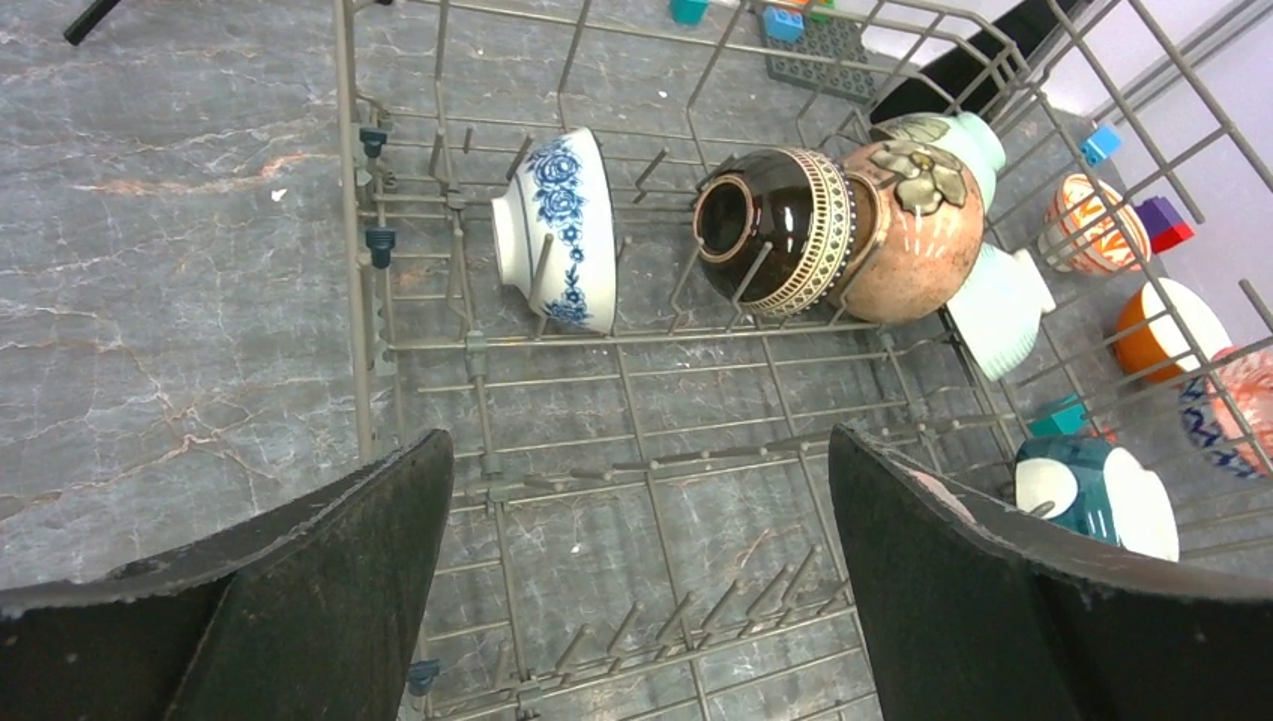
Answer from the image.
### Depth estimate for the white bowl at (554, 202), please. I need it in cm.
32.8

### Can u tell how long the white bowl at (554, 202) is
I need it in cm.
9.5

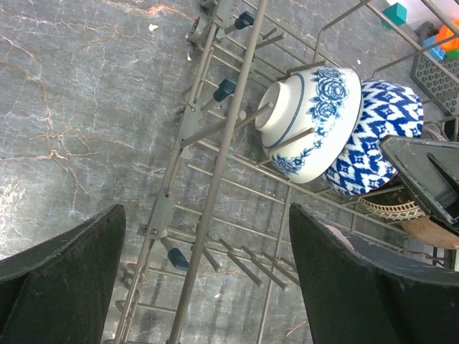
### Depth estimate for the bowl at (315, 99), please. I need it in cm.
25.6

